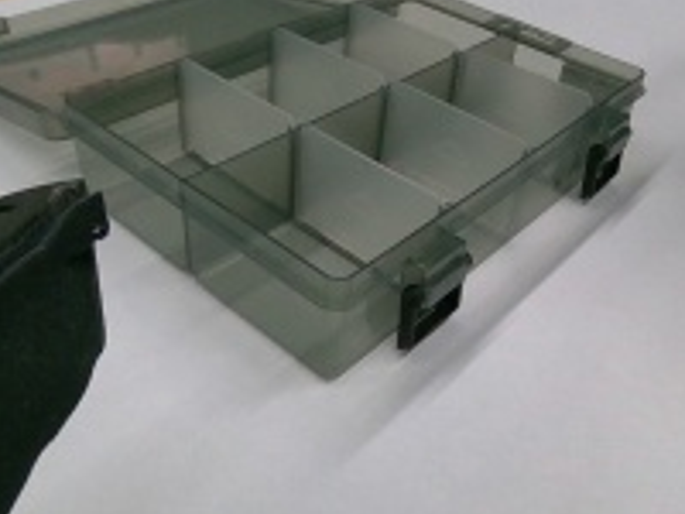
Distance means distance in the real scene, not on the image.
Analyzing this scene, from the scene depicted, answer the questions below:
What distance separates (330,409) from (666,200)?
0.594 feet

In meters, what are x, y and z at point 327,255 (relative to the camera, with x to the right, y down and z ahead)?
(-0.005, -0.001, 0.260)

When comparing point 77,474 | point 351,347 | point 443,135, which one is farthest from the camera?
point 443,135

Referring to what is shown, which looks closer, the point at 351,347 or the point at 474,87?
the point at 351,347

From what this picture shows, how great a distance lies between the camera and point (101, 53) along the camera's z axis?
36.1 cm

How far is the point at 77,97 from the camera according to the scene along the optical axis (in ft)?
0.849

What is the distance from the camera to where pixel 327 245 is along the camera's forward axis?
264 mm

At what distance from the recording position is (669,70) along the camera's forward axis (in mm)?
411

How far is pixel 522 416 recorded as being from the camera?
0.214 metres

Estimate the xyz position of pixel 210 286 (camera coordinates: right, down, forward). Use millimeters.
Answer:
(-42, 9, 242)

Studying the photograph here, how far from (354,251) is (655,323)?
0.105 metres

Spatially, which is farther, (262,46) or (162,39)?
(162,39)

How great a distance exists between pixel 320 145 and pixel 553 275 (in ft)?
0.311

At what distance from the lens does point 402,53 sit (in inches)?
12.80

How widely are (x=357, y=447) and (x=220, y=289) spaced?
2.71 inches

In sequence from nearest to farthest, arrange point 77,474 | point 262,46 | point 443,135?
point 77,474
point 443,135
point 262,46

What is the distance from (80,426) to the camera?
0.666 ft

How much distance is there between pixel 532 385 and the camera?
0.223 meters

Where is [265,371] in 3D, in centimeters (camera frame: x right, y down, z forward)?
(-2.2, 3.3, 22.2)

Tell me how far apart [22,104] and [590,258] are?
0.227m

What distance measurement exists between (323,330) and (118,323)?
0.067m

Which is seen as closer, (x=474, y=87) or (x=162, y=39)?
(x=474, y=87)

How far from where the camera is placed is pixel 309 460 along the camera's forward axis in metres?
0.199
